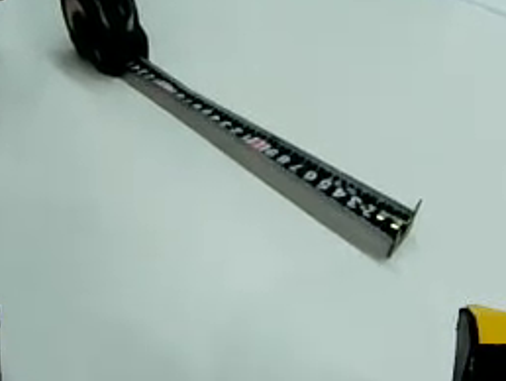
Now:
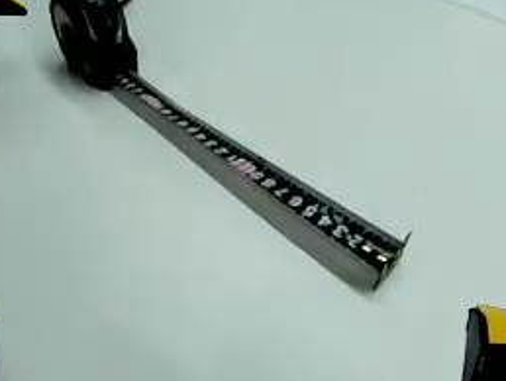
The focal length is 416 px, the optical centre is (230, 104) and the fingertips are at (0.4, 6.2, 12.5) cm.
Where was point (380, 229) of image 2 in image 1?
[392, 199]
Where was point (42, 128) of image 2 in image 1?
[50, 114]
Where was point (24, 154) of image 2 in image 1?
[38, 137]
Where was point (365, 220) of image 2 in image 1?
[377, 192]
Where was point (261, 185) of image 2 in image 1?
[277, 161]
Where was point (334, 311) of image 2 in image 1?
[343, 285]
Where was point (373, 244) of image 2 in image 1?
[386, 213]
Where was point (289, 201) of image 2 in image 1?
[304, 175]
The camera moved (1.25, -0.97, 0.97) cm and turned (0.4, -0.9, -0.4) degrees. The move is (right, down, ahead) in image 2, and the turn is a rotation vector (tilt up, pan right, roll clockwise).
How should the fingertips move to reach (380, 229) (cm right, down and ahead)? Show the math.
Same point in image 1: (392, 199)
Lens distortion: too large to triangulate
Depth ≈ 18.6 cm
Right of the camera ≈ 7.3 cm
Down from the camera ≈ 6.0 cm
From the fingertips = (right, down, depth) - fingertips = (7.3, 6.0, 18.6) - (0.4, 6.2, 12.5) = (6.9, -0.2, 6.1) cm
If I closed now, would that point be between the fingertips? no
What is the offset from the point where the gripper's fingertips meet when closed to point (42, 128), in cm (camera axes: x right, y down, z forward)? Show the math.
Same point in image 1: (50, 114)
Lens distortion: too large to triangulate
Depth ≈ 28.4 cm
Right of the camera ≈ -13.9 cm
Down from the camera ≈ 1.8 cm
From the fingertips = (right, down, depth) - fingertips = (-13.9, 1.8, 28.4) - (0.4, 6.2, 12.5) = (-14.3, -4.4, 15.9) cm
If I closed now, would that point be between the fingertips? no
